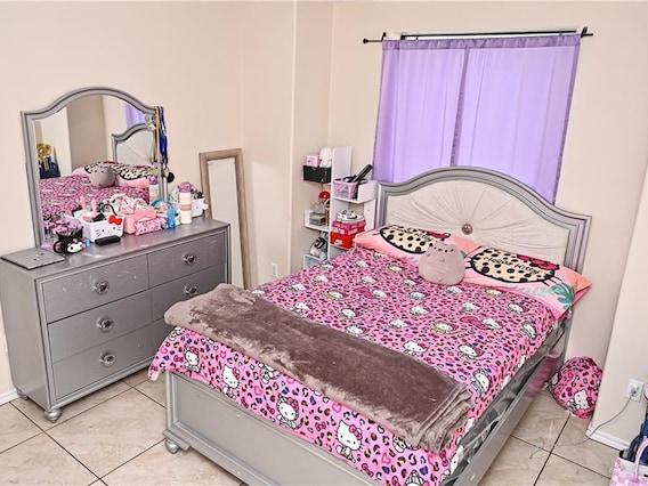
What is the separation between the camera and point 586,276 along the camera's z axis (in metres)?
3.16

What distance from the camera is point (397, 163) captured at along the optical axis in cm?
377

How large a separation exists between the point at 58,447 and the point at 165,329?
2.91 ft

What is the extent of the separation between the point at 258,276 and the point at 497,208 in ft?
6.43

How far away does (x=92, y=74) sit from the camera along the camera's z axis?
300 cm

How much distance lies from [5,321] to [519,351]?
2612 mm

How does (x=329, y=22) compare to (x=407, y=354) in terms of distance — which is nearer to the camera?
(x=407, y=354)

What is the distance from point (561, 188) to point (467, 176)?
0.56 metres

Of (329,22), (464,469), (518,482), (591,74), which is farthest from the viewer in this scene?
(329,22)

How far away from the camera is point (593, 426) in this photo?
284 centimetres

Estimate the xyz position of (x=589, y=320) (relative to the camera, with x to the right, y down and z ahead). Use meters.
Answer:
(1.58, 0.46, 3.21)

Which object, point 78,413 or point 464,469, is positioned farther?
point 78,413

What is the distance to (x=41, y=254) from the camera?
8.92 ft

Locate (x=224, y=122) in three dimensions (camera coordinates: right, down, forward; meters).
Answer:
(-0.74, -0.89, 3.90)

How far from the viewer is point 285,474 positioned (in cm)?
217

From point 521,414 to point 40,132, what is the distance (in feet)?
9.55

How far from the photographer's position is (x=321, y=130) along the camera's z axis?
402cm

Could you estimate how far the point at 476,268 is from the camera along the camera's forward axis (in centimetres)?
313

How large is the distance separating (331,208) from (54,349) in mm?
2060

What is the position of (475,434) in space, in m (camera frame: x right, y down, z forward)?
(0.61, 0.77, 2.15)

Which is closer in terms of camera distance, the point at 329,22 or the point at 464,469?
the point at 464,469

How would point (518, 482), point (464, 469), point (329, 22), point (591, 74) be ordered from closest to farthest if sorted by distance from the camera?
1. point (464, 469)
2. point (518, 482)
3. point (591, 74)
4. point (329, 22)

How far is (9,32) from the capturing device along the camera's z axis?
101 inches
